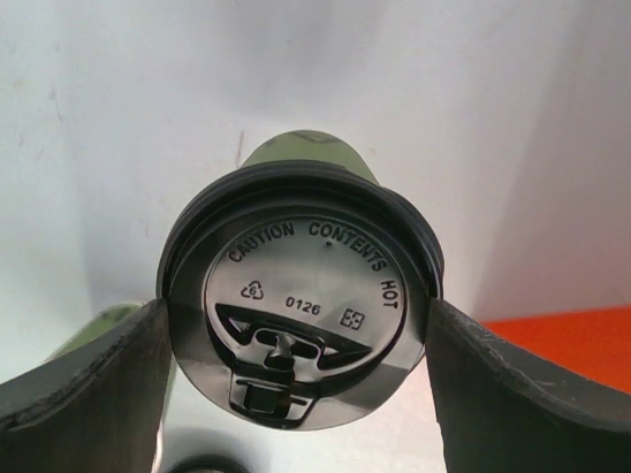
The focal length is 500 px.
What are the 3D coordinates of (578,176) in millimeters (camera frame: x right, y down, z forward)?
(173, -39, 329)

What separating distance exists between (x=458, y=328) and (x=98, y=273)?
289mm

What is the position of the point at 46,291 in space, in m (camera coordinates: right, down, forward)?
(-0.189, 0.039, 0.341)

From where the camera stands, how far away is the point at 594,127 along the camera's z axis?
31.9 cm

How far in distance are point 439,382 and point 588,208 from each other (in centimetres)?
26.3

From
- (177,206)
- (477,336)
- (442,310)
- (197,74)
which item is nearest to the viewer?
(477,336)

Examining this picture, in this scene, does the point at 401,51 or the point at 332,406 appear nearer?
the point at 332,406

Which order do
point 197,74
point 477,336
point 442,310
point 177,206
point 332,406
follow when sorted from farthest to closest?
point 177,206 → point 197,74 → point 332,406 → point 442,310 → point 477,336

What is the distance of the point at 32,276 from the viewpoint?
0.338 meters

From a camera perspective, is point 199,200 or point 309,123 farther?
point 309,123

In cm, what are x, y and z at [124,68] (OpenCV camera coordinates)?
(-11.5, -10.2, 29.9)

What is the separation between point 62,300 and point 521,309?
328 millimetres

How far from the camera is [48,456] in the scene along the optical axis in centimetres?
7.2

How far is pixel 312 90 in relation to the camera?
0.307m

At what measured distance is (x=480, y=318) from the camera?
1.177 feet

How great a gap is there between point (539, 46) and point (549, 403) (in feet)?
0.941

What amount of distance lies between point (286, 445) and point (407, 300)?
292 mm

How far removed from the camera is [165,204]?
32.6cm

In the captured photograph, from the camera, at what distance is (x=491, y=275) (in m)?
0.349

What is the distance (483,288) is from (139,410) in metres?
0.288

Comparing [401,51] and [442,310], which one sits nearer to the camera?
[442,310]

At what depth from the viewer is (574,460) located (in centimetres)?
6.6

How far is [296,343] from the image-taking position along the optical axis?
0.487ft
